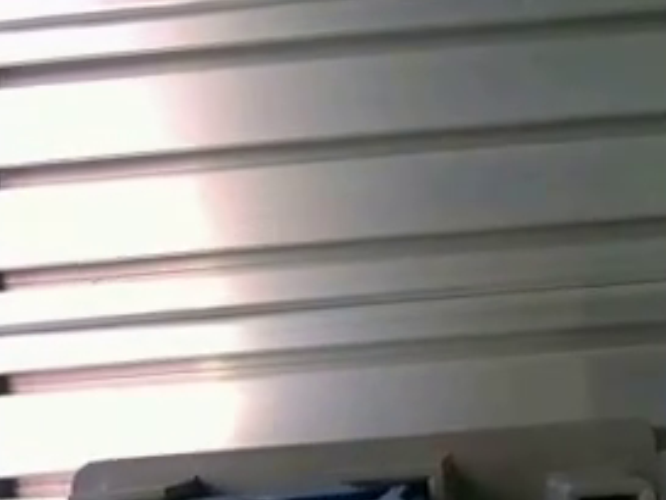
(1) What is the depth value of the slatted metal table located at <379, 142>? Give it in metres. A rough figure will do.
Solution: About 0.38m.
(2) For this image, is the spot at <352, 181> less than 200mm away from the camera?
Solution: Nope.
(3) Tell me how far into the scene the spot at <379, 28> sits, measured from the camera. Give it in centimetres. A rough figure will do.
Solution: Depth: 38cm.
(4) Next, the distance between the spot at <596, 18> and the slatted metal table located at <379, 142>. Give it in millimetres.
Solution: It comes to 95mm.
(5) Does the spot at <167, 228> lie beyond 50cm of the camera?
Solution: Nope.
